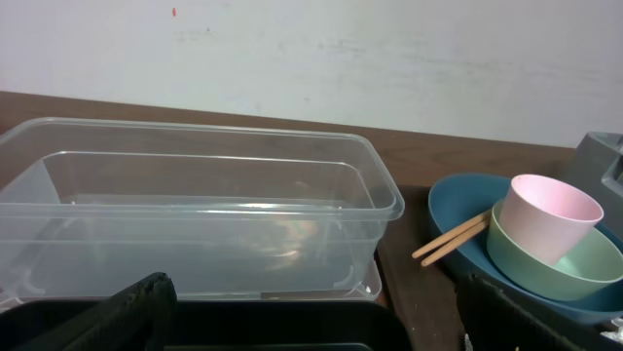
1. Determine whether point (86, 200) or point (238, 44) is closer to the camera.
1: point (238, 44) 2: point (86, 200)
2
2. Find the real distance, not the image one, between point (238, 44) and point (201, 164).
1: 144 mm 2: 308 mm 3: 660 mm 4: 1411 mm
2
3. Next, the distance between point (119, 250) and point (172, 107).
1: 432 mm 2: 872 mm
1
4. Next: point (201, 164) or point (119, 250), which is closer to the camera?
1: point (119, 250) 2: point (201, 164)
1
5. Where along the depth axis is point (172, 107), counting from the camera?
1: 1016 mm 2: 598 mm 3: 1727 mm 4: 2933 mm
2
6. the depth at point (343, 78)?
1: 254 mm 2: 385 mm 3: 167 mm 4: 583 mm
4
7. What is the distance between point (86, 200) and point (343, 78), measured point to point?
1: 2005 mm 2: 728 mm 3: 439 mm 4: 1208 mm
3
